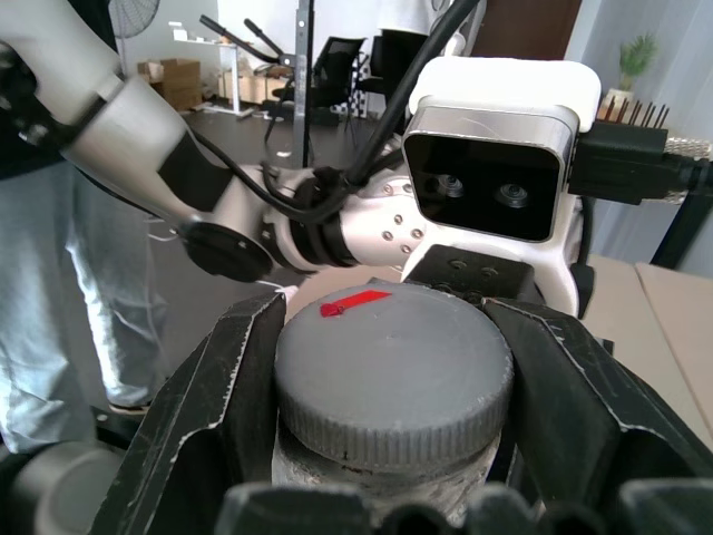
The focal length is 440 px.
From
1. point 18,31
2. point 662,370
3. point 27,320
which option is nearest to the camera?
point 18,31

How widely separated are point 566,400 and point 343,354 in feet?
0.125

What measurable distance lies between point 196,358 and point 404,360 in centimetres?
3.7

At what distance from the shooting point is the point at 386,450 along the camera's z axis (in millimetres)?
69

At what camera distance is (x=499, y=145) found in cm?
10.5

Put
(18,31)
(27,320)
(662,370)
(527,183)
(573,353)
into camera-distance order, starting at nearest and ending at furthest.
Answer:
(573,353)
(527,183)
(18,31)
(662,370)
(27,320)

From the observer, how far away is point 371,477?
0.239 feet

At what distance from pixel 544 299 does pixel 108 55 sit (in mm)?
256

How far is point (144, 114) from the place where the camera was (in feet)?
0.811

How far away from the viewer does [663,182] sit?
0.103m

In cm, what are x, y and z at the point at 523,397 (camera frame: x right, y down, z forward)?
(3.2, 2.4, 8.1)

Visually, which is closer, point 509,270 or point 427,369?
point 427,369

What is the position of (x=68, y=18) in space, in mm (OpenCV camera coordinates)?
(-145, -128, 225)

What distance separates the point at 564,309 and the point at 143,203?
0.237 metres

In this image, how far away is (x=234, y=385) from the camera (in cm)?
6.6

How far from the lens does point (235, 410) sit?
0.212 feet

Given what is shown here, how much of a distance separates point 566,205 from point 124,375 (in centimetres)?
112.5

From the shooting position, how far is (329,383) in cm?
7.6

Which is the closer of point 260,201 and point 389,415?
point 389,415

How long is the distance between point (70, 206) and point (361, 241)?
31.75 inches

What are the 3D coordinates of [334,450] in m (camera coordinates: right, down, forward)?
(-0.003, 0.030, 0.071)

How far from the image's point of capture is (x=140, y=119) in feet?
0.806

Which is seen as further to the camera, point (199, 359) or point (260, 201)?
point (260, 201)
